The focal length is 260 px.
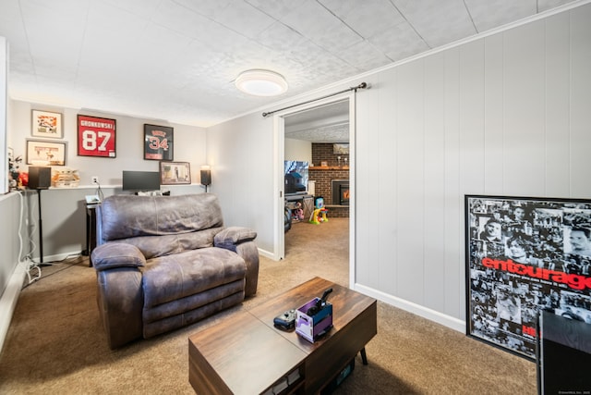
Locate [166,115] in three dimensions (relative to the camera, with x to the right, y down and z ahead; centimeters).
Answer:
(-218, -139, 432)

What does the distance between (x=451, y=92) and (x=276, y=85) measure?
156 cm

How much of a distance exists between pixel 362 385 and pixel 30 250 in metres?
4.48

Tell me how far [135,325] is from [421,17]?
291cm

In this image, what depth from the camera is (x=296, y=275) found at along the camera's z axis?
10.5ft

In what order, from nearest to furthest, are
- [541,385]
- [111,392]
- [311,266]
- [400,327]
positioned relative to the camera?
[541,385]
[111,392]
[400,327]
[311,266]

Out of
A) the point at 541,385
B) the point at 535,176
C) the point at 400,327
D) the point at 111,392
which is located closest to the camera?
the point at 541,385

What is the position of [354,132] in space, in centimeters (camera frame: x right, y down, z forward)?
(62, -68, 270)

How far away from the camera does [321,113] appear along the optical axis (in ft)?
14.1

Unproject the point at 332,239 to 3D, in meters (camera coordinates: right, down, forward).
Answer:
(0.76, 0.85, 5.19)

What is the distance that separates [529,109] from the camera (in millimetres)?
1739

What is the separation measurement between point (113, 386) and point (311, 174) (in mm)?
6963

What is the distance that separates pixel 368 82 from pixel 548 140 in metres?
1.51

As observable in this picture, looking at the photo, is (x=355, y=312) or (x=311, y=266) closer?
(x=355, y=312)

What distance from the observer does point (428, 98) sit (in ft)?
7.14

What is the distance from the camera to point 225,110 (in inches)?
158

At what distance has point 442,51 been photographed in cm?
208

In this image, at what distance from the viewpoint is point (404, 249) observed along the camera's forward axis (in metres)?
2.37

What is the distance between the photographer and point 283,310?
1543mm

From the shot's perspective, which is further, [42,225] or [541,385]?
[42,225]

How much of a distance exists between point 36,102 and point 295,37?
3902 millimetres

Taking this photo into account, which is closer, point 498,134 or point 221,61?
point 498,134

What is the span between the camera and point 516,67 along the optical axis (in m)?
1.78
